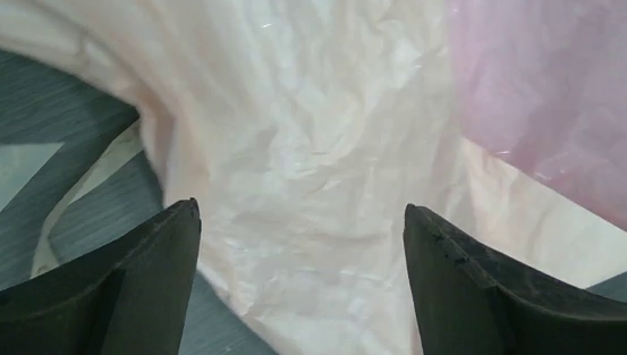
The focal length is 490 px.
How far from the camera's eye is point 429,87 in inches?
11.93

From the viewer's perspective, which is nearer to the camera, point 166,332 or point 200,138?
point 166,332

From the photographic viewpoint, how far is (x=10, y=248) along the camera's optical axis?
249mm

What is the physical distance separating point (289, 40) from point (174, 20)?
0.063 metres

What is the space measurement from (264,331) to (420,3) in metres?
0.213

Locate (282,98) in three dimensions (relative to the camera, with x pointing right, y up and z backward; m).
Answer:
(-0.017, 0.045, -0.273)

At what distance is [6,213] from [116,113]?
0.241 ft

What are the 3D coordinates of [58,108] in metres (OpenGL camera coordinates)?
(-0.129, 0.035, -0.243)

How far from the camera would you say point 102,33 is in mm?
211

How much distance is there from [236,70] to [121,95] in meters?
0.061

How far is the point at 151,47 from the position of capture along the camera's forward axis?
0.229 m

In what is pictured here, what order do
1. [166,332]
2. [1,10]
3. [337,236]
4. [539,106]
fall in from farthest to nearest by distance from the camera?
[539,106]
[337,236]
[1,10]
[166,332]

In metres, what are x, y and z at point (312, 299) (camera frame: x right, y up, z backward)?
(-0.001, -0.072, -0.293)

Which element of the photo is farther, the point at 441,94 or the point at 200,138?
the point at 441,94

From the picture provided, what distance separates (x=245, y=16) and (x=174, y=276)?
0.162 m

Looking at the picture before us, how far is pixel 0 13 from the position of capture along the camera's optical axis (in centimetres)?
18.5

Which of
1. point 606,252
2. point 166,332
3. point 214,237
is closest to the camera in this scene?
point 166,332

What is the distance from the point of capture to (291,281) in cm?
28.9

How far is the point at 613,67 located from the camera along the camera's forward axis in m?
0.372

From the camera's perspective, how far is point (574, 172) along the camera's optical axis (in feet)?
1.248

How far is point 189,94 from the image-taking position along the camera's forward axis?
0.242 m

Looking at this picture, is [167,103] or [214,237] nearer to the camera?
[167,103]
